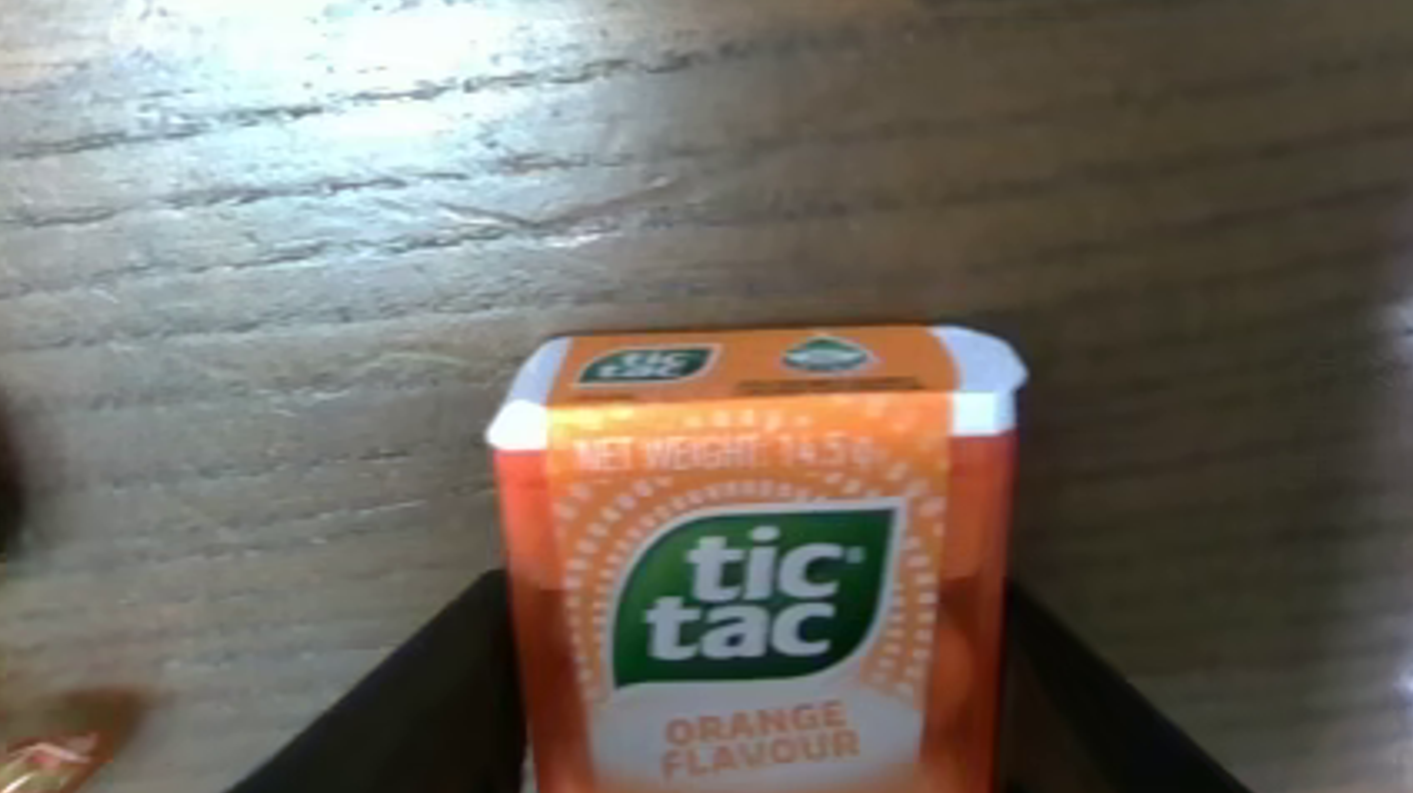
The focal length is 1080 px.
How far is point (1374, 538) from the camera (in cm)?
9.7
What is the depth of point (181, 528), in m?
0.094
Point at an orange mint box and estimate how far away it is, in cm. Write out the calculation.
Position in the image: (758, 474)
Edge pixels: (511, 584), (1001, 584)
Size in the image = 1001 − 511 = 490 px
Actual size ≈ 3.5 cm
Distance from the camera = focal length × actual size ÷ size in the image = 1080 × 3.5 ÷ 490 = 7.7 cm
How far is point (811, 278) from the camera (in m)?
0.090
